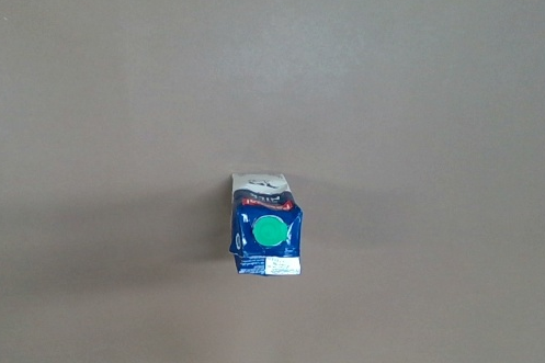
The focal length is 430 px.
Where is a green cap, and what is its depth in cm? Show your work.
Pixel: (269, 228)
Opposite edges: (252, 230), (287, 230)
Apparent size = 287 - 252 = 35 px
Actual size: about 3.6 cm
Distance from the camera = focal length * actual size / apparent size = 430 * 3.6 / 35 = 44.2 cm
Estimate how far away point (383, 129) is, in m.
0.602
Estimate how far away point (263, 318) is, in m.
0.685
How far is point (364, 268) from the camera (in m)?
0.660
